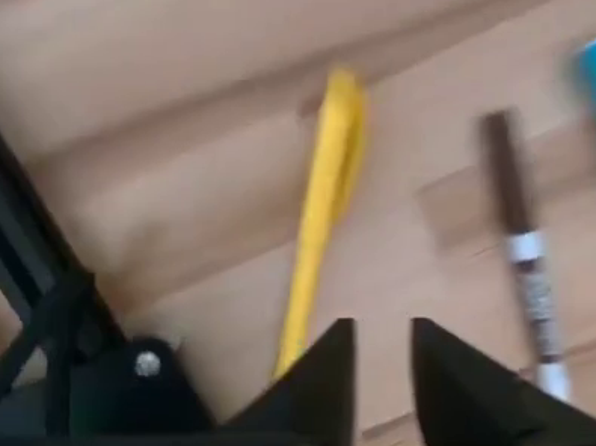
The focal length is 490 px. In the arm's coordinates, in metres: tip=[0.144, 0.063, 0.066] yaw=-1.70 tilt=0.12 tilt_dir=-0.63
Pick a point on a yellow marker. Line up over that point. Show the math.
Yellow marker: pixel (320, 216)
Where the gripper would land: (355, 255)
Error right in the image ≈ -0.013 m
Error up in the image ≈ 0.017 m
Image right, in the arm's axes = (cos(yaw), sin(yaw)) = (cos(-1.70), sin(-1.70)) = (-0.129, -0.992)
Image up, in the arm's axes = (-sin(yaw), cos(yaw)) = (0.992, -0.129)
Move = error right × image right + error up × image up = -0.013 × (-0.129, -0.992) + 0.017 × (0.992, -0.129) = (0.019, 0.011) m
Goal = tip + move = (0.144, 0.063) + (0.019, 0.011) = (0.163, 0.074) m
Distance to move = √(0.019² + 0.011²) = 0.022 m
Already lined up (within 0.02 m)? 0.022 ≥ 0.02, so no
